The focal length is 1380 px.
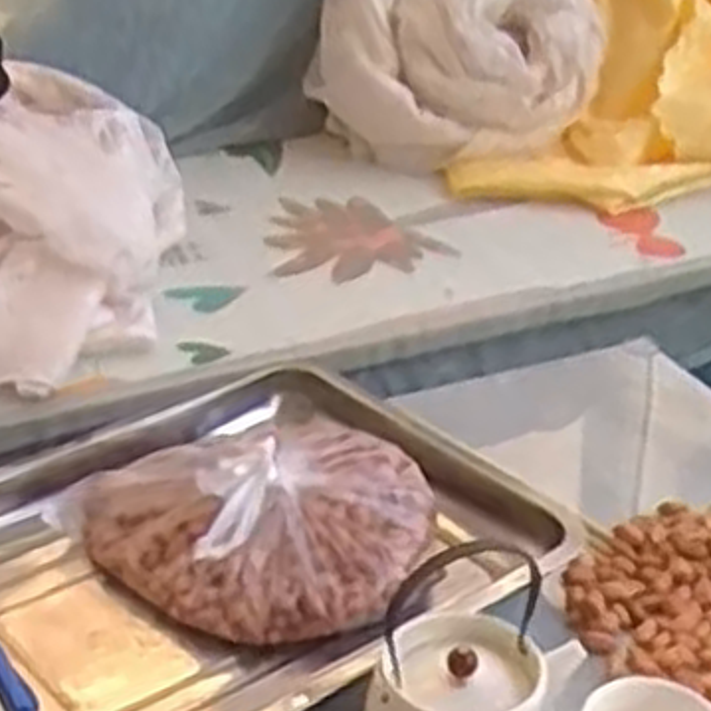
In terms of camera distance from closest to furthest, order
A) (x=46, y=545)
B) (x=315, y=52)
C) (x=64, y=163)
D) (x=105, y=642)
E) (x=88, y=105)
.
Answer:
1. (x=105, y=642)
2. (x=46, y=545)
3. (x=64, y=163)
4. (x=88, y=105)
5. (x=315, y=52)

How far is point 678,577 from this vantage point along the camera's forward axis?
2.680 feet

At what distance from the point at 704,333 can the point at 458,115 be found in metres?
0.35

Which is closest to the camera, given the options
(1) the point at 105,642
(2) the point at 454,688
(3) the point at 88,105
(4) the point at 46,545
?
(2) the point at 454,688

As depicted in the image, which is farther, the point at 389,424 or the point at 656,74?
the point at 656,74

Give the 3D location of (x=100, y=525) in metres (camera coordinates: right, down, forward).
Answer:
(-0.159, 0.106, 0.848)

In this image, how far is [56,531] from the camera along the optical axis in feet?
2.78

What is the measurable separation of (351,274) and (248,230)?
186 millimetres

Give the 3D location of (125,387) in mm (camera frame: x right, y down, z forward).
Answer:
(-189, 26, 1127)

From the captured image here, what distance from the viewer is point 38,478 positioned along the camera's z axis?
2.815ft

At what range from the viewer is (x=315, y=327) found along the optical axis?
49.33 inches

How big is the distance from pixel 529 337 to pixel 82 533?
0.57 m

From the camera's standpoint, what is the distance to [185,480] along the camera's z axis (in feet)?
2.67

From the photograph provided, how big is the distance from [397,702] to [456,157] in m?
0.96

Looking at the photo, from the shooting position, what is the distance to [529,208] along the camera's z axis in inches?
56.50

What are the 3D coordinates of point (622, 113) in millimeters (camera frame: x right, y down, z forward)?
(289, -262, 1558)

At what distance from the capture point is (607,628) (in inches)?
30.87

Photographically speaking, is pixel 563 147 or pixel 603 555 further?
pixel 563 147

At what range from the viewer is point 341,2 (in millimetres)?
1638

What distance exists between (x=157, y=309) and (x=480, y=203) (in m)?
0.39

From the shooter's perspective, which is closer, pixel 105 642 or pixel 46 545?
pixel 105 642

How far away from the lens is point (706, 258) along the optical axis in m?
1.40

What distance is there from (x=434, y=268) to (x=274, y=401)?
0.44 metres
